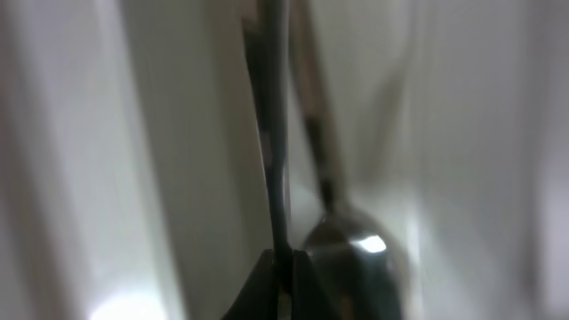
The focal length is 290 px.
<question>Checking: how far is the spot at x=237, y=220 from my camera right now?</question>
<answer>Looks like 12.7 cm.</answer>
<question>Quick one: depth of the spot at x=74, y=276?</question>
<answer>Looks like 13.2 cm.</answer>
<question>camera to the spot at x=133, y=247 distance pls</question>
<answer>Its depth is about 13.0 cm.</answer>
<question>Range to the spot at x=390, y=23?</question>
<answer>12.0 cm or so.</answer>
